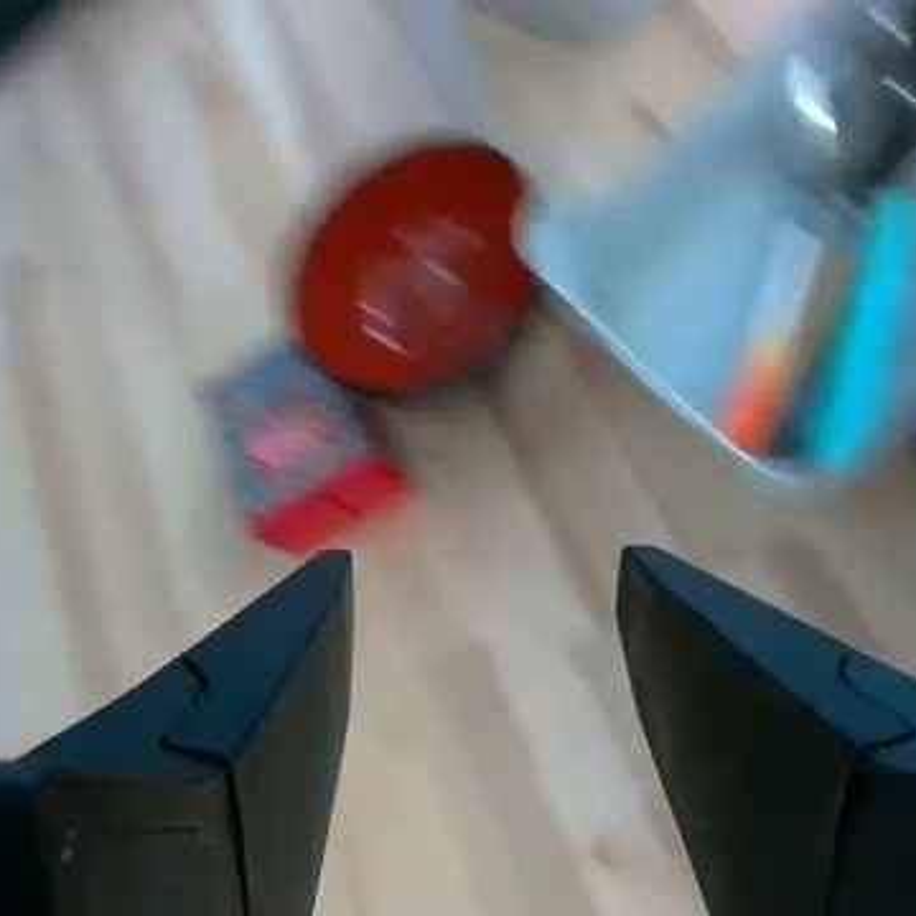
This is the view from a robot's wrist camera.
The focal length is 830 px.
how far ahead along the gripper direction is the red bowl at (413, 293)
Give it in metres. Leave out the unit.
0.272
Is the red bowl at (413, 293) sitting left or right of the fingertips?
left
